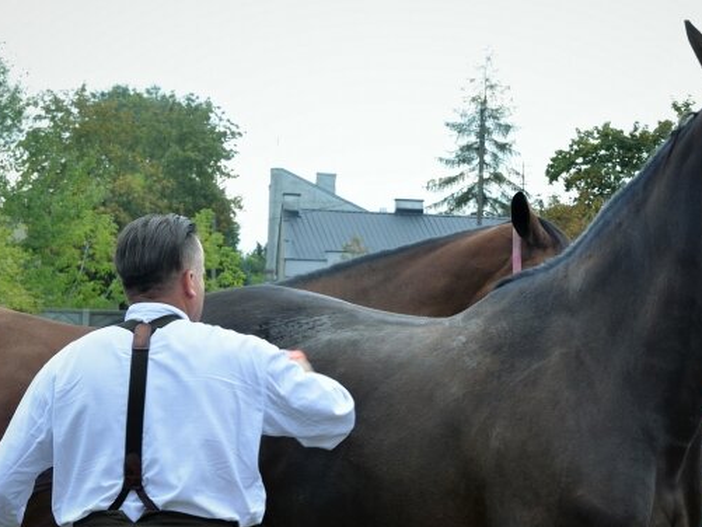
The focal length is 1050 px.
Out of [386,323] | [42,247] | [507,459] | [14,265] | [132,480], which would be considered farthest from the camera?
[42,247]

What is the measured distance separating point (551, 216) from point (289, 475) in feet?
80.4

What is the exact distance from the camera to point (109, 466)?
8.29ft

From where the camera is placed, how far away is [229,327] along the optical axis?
398 cm

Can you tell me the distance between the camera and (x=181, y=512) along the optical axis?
2.52m

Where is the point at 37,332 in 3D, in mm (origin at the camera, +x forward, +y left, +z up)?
(4539, 1335, -296)

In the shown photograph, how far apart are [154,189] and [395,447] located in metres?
50.4

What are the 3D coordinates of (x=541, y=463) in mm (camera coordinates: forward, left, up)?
(2919, -533, -559)

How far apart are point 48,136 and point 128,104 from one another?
2495 cm

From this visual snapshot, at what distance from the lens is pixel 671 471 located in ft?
9.83

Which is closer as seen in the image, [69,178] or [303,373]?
[303,373]

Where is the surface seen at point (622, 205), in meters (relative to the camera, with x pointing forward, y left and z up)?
(3.22, -0.84, 0.18)

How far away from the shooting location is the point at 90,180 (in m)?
39.1

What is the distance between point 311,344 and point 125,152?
50299 millimetres

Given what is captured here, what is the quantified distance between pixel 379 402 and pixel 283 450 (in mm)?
395

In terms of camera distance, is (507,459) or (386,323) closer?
(507,459)

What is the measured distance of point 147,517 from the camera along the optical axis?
2.53 m

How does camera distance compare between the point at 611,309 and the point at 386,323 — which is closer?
the point at 611,309

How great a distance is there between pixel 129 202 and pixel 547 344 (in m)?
48.8

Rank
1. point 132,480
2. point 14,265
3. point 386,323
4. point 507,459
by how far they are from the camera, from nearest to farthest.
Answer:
point 132,480 → point 507,459 → point 386,323 → point 14,265

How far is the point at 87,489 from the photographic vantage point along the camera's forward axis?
2.53 metres

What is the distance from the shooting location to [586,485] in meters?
2.84

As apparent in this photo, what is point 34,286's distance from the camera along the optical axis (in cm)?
3589
